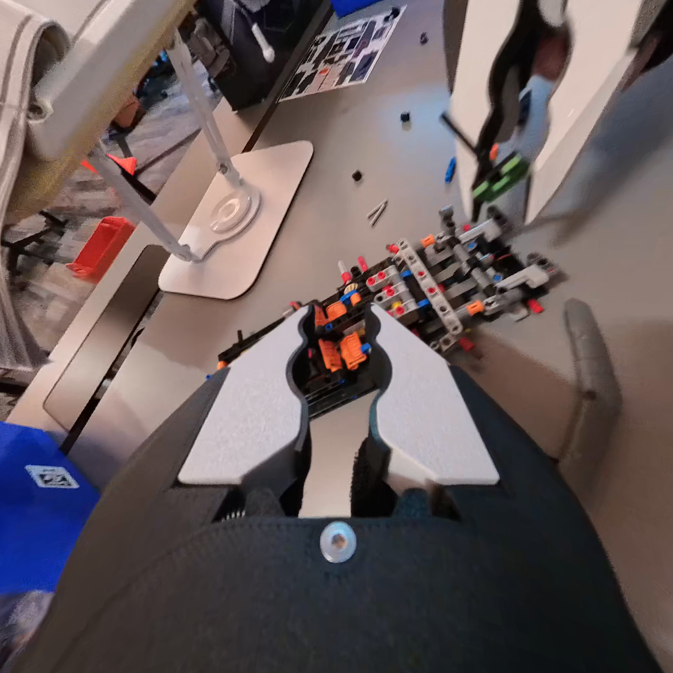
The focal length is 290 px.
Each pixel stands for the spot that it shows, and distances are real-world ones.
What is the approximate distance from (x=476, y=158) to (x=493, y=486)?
15.8 cm

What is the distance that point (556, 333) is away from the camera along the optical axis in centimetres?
17.7

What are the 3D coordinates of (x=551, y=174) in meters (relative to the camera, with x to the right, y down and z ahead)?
(0.101, -0.076, 0.137)

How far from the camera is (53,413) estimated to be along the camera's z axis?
369 millimetres

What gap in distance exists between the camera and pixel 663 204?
0.588 ft

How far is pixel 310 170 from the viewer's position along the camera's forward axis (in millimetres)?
348

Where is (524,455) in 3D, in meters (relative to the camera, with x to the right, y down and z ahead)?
(0.043, 0.027, 0.066)

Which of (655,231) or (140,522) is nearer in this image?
(140,522)

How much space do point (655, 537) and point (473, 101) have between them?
222 mm

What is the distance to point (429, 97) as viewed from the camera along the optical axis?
310 mm

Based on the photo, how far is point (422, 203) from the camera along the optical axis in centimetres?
25.9

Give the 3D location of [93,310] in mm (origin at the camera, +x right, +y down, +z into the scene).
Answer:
(-351, -38, 433)

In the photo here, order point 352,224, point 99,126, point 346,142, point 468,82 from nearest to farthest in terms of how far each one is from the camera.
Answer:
point 468,82, point 99,126, point 352,224, point 346,142

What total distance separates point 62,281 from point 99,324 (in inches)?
116.11

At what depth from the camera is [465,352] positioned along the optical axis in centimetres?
19.5

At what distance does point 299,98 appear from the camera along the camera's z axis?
1.404 ft

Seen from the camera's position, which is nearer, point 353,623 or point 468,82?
point 353,623

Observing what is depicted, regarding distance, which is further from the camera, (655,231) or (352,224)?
(352,224)

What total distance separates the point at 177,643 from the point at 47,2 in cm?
34.7

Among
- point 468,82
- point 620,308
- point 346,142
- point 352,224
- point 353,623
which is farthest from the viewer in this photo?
point 346,142

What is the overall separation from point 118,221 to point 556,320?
7.631ft

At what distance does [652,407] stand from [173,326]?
0.398 meters

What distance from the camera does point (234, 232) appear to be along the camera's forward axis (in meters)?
0.346
